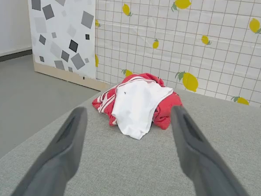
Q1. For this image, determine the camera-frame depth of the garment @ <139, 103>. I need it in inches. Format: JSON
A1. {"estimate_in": 15.5}

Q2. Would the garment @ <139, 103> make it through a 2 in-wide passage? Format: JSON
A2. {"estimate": false}

